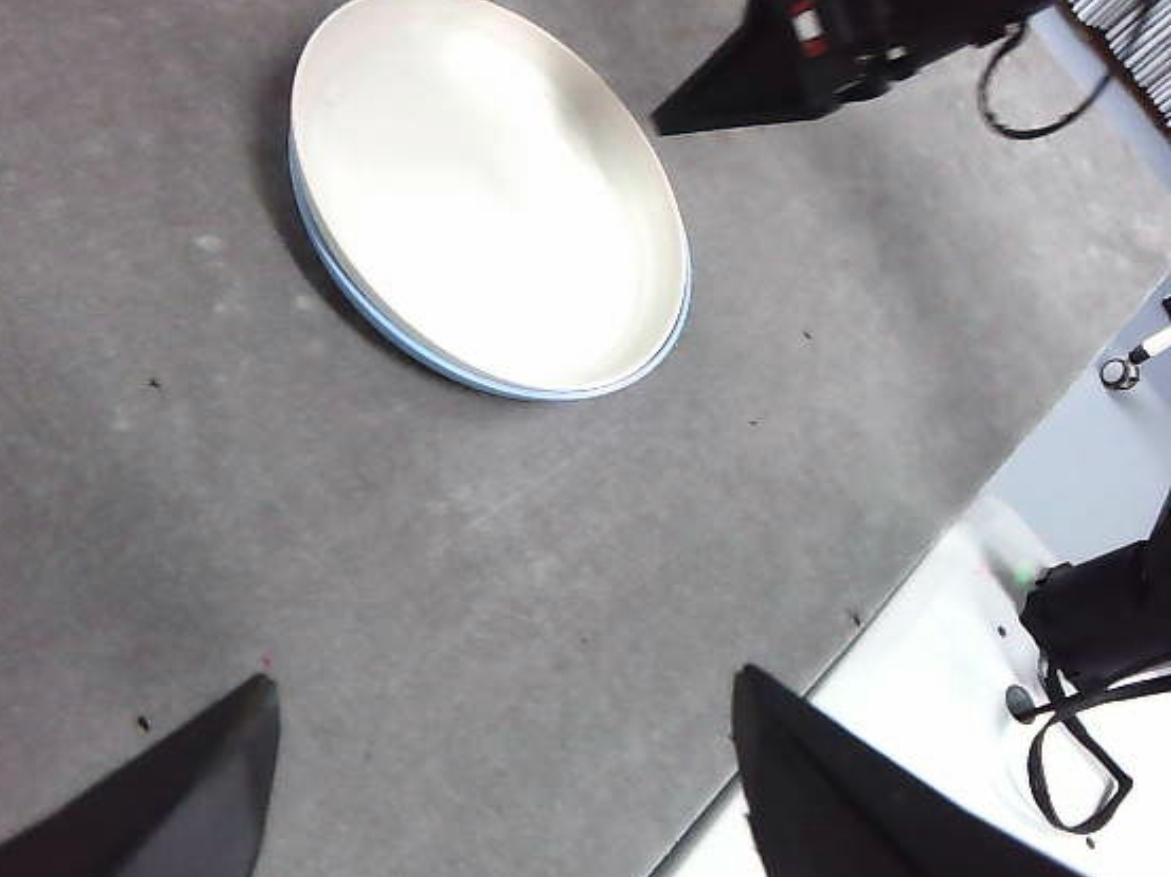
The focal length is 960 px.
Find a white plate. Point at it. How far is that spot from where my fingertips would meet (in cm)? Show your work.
Where the fingertips would meet: at (516, 698), depth: about 12.3 cm
White plate: at (485, 200), depth: about 46.2 cm
Forward = object depth - fingertip depth = 46.2 - 12.3 = 33.9 cm
Right of the fingertips: about -1.2 cm
Down from the fingertips: about -15.8 cm
Distance = sqrt(forward^2 + right^2 + down^2) = sqrt(33.9^2 + (-1.2)^2 + (-15.8)^2) = 37.4 cm
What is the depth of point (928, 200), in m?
0.65
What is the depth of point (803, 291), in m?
0.55
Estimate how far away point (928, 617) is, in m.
0.48
